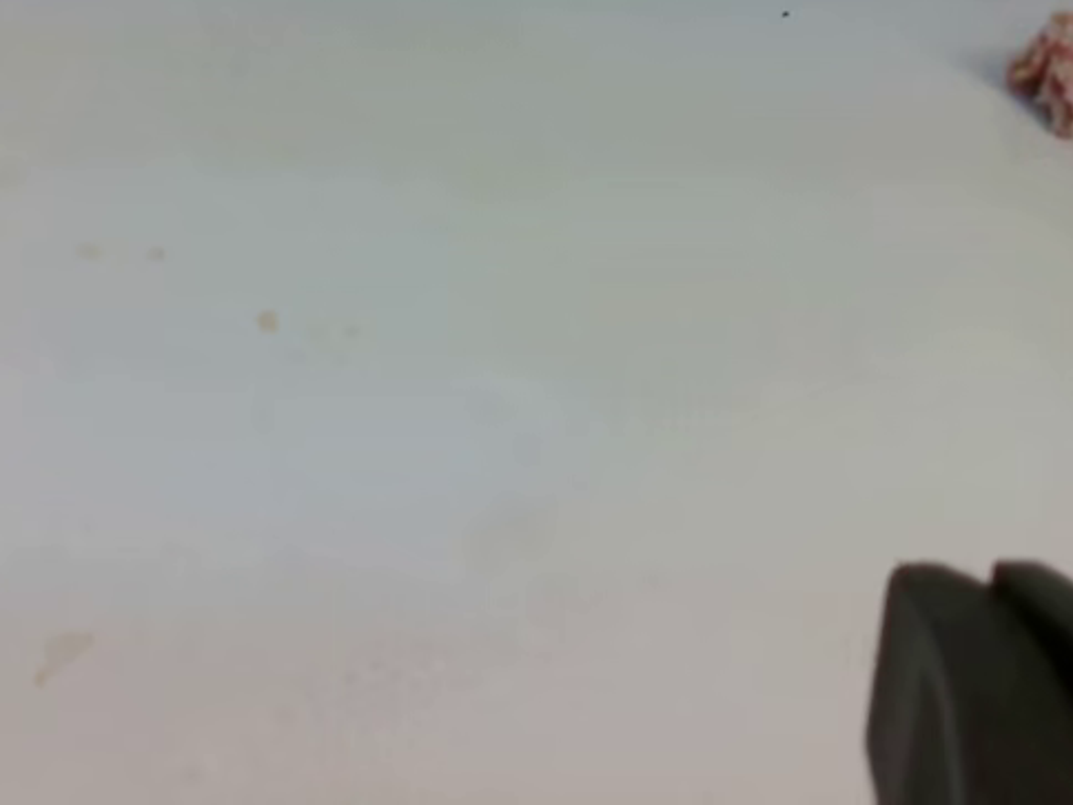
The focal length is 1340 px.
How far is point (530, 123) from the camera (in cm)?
48.1
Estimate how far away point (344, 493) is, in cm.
33.4
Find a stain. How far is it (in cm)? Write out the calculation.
Pixel: (65, 648)
Edge pixels: (37, 669), (83, 632)
Span in the image = √((83 − 37)² + (669 − 632)²) = 59 px
True span ≈ 1.2 cm
Depth = focal length × true span / span in the image = 1340 × 1.2 / 59 = 27.3 cm
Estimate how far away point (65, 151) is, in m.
0.45
